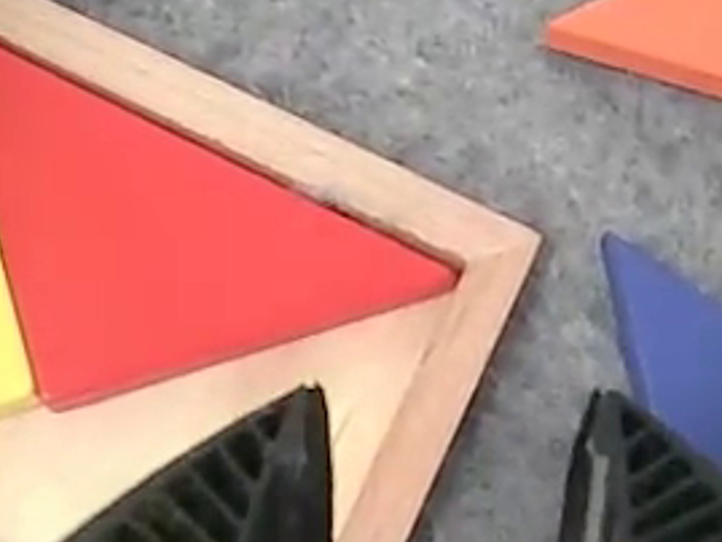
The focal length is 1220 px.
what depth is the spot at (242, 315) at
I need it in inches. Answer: approximately 7.8 inches
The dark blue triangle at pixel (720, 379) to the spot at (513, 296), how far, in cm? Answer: approximately 3.7 centimetres
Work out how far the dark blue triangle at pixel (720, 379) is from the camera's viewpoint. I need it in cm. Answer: approximately 20.1 centimetres
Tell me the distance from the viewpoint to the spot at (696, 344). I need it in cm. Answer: approximately 20.3 centimetres
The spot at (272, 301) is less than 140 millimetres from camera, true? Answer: no
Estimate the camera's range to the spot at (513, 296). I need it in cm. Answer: approximately 20.8 centimetres
